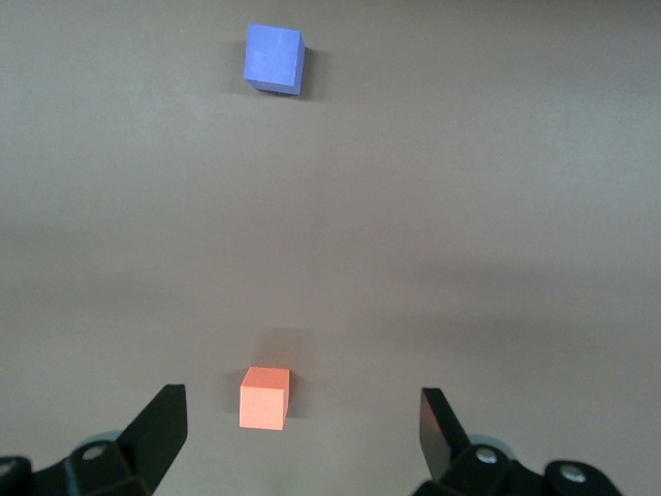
estimated depth of pixel <435, 331>: 58.0 centimeters
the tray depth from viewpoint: tray not visible
purple block position in the image: <274, 58>
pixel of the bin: can't see any bin
orange block pixel: <265, 397>
